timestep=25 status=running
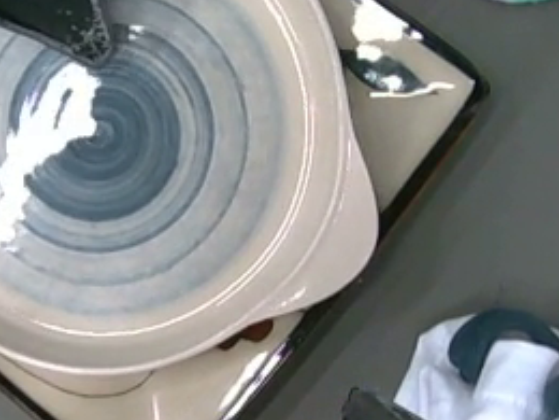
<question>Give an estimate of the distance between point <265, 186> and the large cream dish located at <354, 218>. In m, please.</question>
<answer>0.038 meters</answer>
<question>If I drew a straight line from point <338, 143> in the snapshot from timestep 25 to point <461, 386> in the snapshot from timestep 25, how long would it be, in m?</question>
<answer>0.098 meters</answer>
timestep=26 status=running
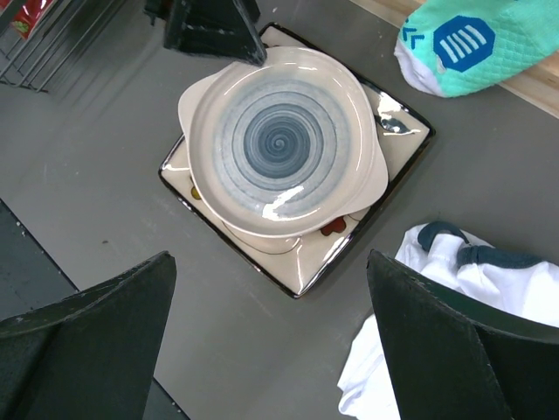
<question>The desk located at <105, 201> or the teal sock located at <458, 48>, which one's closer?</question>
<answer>the teal sock</answer>
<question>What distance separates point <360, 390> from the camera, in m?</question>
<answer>0.298 meters</answer>
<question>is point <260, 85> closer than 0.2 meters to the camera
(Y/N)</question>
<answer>N</answer>
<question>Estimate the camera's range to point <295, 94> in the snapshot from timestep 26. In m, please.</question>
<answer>0.341 meters</answer>
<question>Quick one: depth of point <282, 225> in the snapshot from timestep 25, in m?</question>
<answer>0.326 meters</answer>
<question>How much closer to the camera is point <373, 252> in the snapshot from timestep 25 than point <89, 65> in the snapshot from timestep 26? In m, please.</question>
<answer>0.094 meters</answer>
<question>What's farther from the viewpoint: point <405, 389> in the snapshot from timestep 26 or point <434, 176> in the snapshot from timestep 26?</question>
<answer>point <434, 176> in the snapshot from timestep 26</answer>
